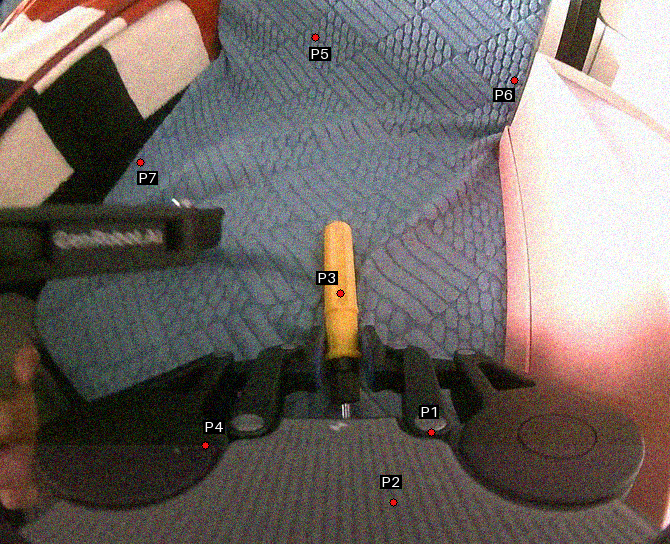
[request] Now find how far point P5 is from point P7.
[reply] 21.3 cm
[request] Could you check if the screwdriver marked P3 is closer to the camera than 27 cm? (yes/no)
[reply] Yes
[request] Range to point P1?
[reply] 5.4 cm
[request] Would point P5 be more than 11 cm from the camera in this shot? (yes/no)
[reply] Yes
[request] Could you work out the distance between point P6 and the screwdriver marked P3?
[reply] 25.6 cm
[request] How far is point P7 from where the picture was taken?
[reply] 24.6 cm
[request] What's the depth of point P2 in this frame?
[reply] 3.7 cm
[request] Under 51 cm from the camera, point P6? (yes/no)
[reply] Yes
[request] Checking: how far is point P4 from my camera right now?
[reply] 4.6 cm
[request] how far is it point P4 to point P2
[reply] 3.4 cm
